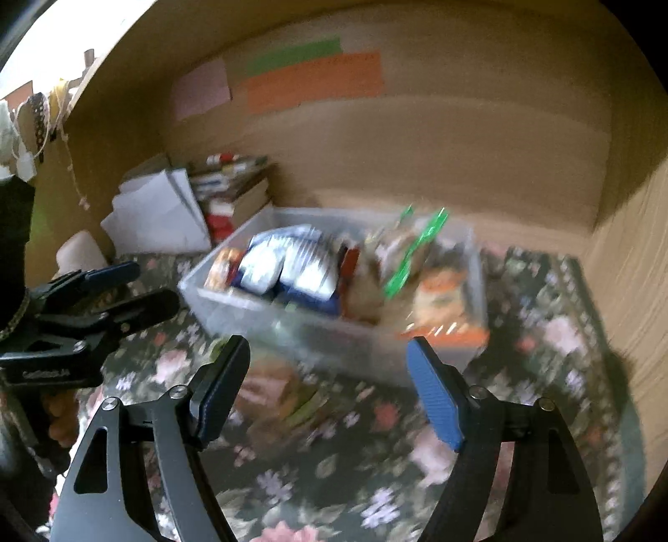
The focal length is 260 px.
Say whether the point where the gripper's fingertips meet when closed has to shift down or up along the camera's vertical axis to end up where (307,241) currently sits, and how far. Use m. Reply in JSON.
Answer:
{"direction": "up", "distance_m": 0.060}

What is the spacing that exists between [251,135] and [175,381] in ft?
1.172

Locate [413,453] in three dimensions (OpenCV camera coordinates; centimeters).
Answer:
(6.0, 12.3, 14.2)

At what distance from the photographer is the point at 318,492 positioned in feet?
0.417

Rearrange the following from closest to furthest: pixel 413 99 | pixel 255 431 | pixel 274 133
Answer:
pixel 255 431
pixel 413 99
pixel 274 133

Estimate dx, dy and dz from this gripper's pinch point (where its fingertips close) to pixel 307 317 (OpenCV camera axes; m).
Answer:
(-0.014, -0.010, 0.039)

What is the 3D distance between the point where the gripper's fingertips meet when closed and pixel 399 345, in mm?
49

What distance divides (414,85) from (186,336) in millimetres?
395

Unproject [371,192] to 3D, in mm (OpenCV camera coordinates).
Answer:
(62, -118, 345)

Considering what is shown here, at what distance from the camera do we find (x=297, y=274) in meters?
0.163

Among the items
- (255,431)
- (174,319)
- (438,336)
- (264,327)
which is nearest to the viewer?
(438,336)

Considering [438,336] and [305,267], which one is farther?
[305,267]

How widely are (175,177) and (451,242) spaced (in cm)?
37.0

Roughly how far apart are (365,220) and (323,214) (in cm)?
4.9

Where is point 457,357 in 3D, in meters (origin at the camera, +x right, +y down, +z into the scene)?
(0.080, 0.050, 0.138)

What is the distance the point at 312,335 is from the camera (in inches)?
7.09

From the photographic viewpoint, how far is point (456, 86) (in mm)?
207

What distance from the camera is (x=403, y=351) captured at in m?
0.153

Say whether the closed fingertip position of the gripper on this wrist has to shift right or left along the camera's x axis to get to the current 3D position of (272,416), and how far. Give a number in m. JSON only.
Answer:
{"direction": "left", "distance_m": 0.037}

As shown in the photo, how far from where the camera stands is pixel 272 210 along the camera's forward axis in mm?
317

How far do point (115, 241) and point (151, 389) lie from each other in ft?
1.070

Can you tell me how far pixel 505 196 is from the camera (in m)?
0.263

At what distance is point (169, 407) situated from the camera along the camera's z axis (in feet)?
0.201

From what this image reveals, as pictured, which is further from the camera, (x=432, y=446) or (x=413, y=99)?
(x=413, y=99)

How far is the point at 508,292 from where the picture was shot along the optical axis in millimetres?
243

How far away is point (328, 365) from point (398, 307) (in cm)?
7.8

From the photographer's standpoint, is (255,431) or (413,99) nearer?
(255,431)
